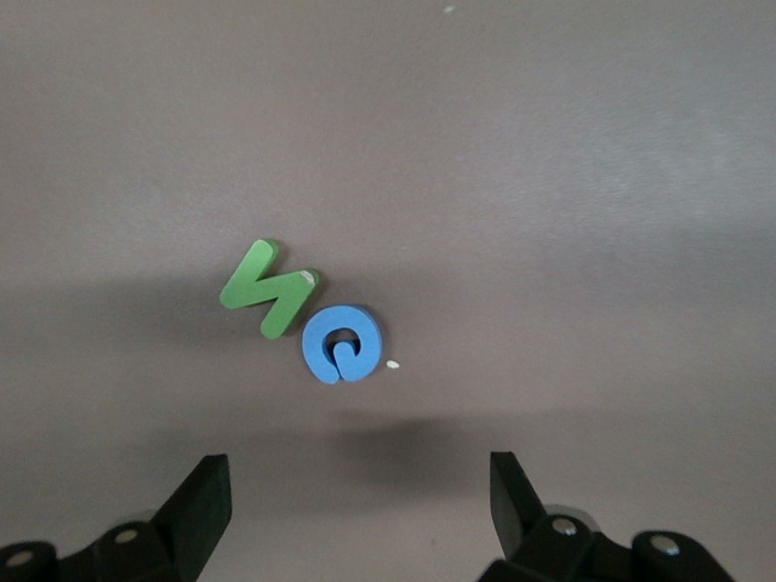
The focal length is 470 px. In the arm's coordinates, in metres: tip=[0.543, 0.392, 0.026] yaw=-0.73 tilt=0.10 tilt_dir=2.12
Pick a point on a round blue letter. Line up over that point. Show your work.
Round blue letter: at (338, 343)
Spot straight below the gripper: (372, 428)
Error right in the image ≈ -0.011 m
Error up in the image ≈ 0.037 m
Image right, in the arm's axes = (cos(yaw), sin(yaw)) = (cos(-0.73), sin(-0.73)) = (0.745, -0.667)
Image up, in the arm's axes = (-sin(yaw), cos(yaw)) = (0.667, 0.745)
Move = error right · image right + error up · image up = -0.011 · (0.745, -0.667) + 0.037 · (0.667, 0.745) = (0.016, 0.035) m
New position = tip + move = (0.543, 0.392) + (0.016, 0.035) = (0.559, 0.427) m
Distance to move = √(0.016² + 0.035²) = 0.038 m
Lined up already (within 0.02 m)? 0.038 ≥ 0.02, so no
